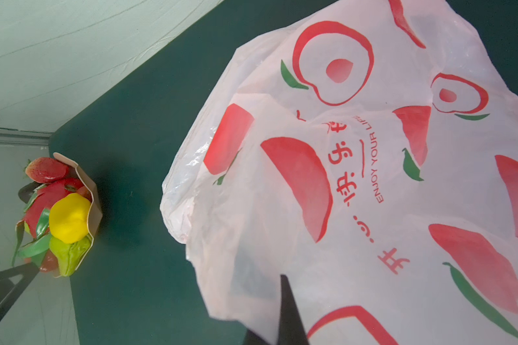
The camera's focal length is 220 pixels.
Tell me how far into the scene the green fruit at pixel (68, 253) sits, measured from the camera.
About 45.9 centimeters.
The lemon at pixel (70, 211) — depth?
Roughly 43.2 centimeters from the viewpoint.
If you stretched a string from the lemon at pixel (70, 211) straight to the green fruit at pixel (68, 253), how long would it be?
It's about 9.6 centimeters.
